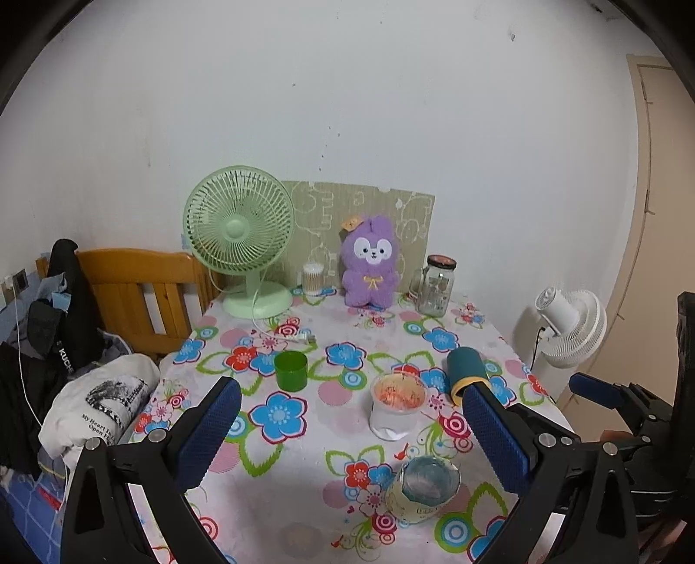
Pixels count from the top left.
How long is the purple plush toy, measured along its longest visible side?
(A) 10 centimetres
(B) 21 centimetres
(B) 21 centimetres
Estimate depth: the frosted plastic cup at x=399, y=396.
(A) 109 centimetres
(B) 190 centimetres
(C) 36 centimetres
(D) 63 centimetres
(C) 36 centimetres
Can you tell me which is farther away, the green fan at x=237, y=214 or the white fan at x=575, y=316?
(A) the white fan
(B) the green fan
(A) the white fan
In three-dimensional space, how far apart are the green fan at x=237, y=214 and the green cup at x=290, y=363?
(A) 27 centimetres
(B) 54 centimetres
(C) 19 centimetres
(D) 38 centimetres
(A) 27 centimetres
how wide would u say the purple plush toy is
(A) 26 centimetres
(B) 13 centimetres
(B) 13 centimetres
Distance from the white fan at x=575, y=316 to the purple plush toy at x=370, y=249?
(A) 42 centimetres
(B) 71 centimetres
(B) 71 centimetres
